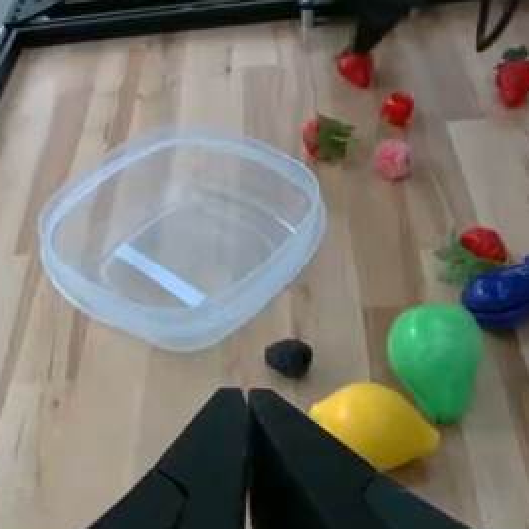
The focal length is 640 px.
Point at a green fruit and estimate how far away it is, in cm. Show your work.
Pixel: (436, 335)
Edges: (434, 304), (434, 421)
Size in pixels = 421 − 304 = 117 px
Actual size ≈ 6.2 cm
Depth = focal length × actual size ÷ size in pixels = 640 × 6.2 ÷ 117 = 33.9 cm
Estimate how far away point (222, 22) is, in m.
0.701
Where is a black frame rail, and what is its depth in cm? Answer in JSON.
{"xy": [54, 18], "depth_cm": 74.8}
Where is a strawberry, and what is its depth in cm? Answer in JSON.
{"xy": [520, 68], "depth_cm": 51.9}
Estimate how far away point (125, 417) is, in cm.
38.7
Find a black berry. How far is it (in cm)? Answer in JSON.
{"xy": [292, 353], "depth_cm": 38.1}
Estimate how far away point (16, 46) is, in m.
0.720
